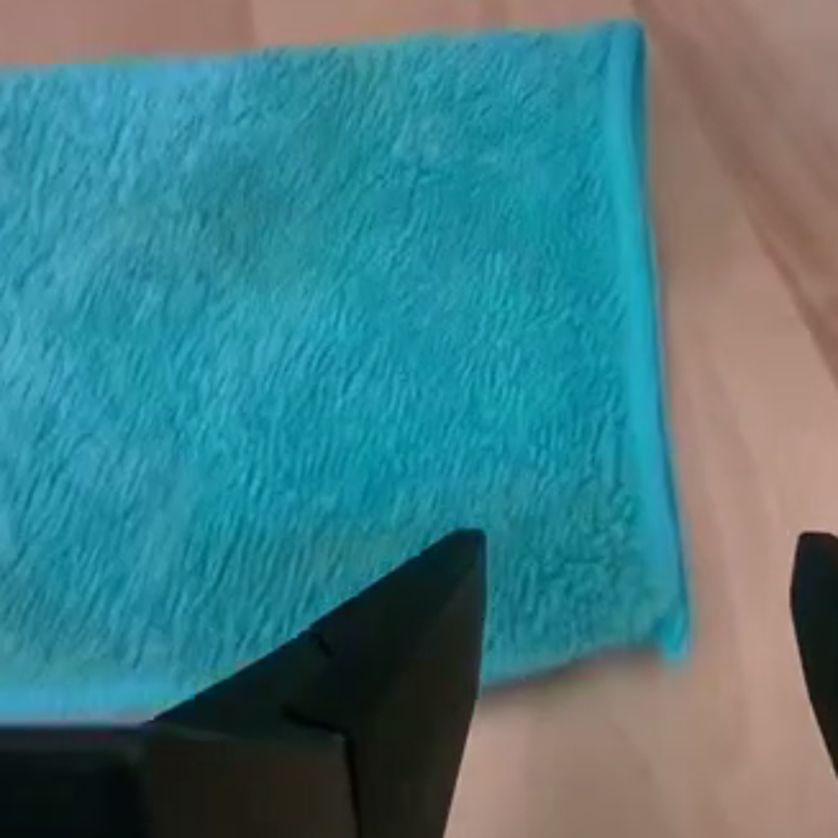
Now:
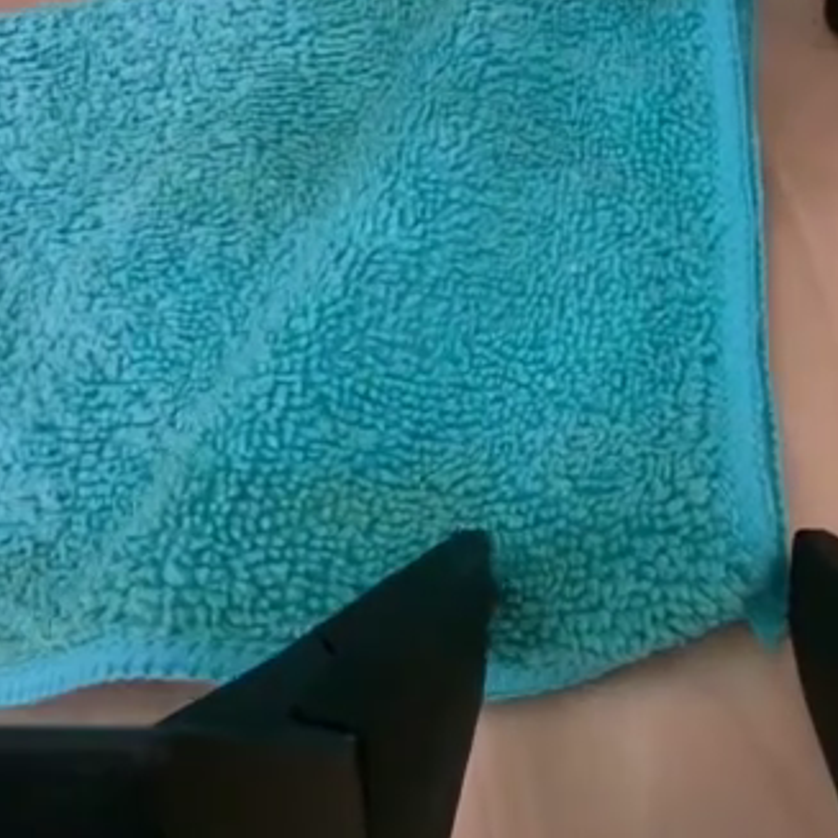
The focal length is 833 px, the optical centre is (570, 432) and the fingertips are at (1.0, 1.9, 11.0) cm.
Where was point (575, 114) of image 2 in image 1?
[495, 205]
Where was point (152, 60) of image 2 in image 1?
[106, 130]
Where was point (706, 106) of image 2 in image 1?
[607, 204]
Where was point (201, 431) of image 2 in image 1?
[150, 470]
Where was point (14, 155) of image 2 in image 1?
out of view
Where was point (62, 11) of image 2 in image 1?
[23, 78]
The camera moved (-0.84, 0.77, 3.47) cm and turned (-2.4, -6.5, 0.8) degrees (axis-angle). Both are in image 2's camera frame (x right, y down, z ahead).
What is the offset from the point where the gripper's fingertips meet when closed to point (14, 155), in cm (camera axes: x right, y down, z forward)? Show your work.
Match in image 1: out of view, so can't triangulate
Depth: about 17.1 cm
Right of the camera: about -11.6 cm
Down from the camera: about -5.8 cm
From the fingertips = (right, down, depth) - fingertips = (-11.6, -5.8, 17.1) - (1.0, 1.9, 11.0) = (-12.6, -7.7, 6.1) cm
Between the fingers? no
